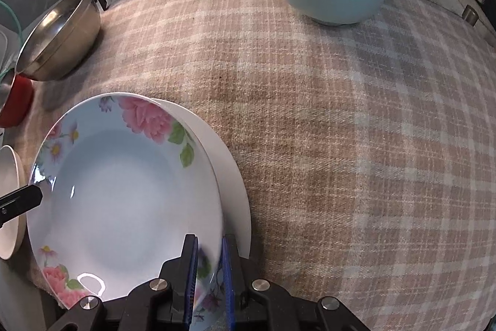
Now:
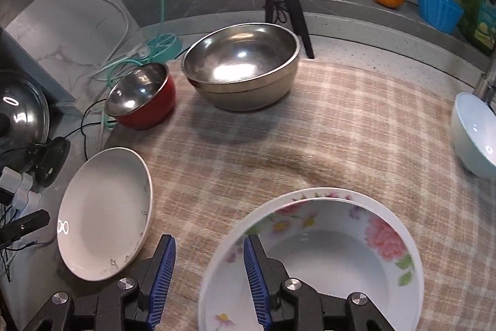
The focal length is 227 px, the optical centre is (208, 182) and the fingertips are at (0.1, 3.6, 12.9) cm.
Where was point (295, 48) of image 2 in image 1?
[79, 2]
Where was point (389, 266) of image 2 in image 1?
[164, 146]
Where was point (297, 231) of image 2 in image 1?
[70, 148]
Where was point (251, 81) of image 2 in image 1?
[47, 49]
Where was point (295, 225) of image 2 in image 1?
[65, 143]
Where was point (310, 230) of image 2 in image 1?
[80, 142]
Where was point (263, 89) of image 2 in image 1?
[61, 49]
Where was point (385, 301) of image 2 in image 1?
[177, 192]
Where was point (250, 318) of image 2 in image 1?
[69, 245]
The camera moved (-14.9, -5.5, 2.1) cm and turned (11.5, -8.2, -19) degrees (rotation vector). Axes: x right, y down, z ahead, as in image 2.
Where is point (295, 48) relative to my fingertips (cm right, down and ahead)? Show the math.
Same point in image 1: (79, 2)
Lens distortion: too large to triangulate
Depth ≈ 21.2 cm
Right of the camera ≈ 9.8 cm
Down from the camera ≈ -15.2 cm
From the fingertips = (right, down, depth) - fingertips = (9.8, -15.2, 21.2) - (0.1, 3.6, 12.9) = (9.7, -18.8, 8.3) cm
Is that point where the fingertips would close? no
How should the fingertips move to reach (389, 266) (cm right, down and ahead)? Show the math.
Same point in image 1: (164, 146)
Lens distortion: too large to triangulate
Depth ≈ 13.1 cm
Right of the camera ≈ 14.6 cm
Down from the camera ≈ 6.8 cm
From the fingertips = (right, down, depth) - fingertips = (14.6, 6.8, 13.1) - (0.1, 3.6, 12.9) = (14.5, 3.2, 0.2) cm
Is that point where the fingertips would close? no
